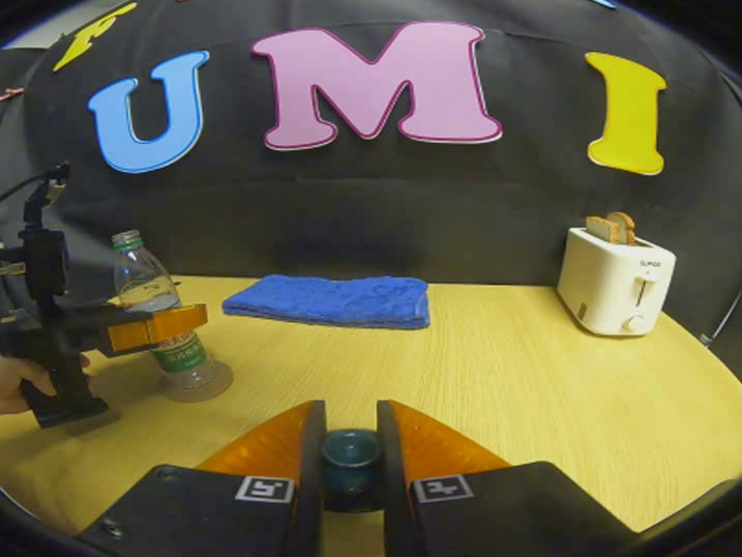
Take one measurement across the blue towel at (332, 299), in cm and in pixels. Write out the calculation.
Real size ≈ 32.6 cm
Endpoints: (231, 296), (428, 303)
Size in the image = √((428 - 231)² + (303 - 296)²) = 197 px
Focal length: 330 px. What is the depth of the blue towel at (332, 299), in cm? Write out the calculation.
Depth = focal length × real size / size in the image = 330 × 32.6 / 197 = 54.6 cm
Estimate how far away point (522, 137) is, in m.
0.428
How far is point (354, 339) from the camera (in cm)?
45.2
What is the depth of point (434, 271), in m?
0.605
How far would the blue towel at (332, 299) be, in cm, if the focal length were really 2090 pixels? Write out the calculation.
Depth = focal length × real size / size in the image = 2090 × 32.6 / 197 = 345.9 cm
